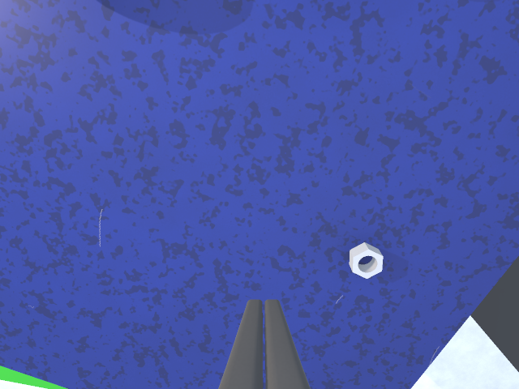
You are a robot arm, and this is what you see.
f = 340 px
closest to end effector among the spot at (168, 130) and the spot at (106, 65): the spot at (168, 130)
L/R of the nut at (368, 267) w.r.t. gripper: right
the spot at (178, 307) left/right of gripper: left
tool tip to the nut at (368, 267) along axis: 0.063 metres
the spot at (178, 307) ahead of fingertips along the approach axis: 0.067 metres
